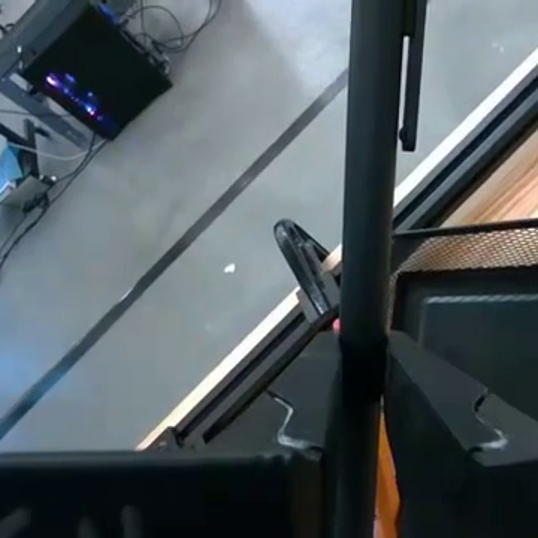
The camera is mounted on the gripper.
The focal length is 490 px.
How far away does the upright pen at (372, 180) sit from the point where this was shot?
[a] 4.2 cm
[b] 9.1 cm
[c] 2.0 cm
[b]
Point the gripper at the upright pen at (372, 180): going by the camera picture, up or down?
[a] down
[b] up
[b]
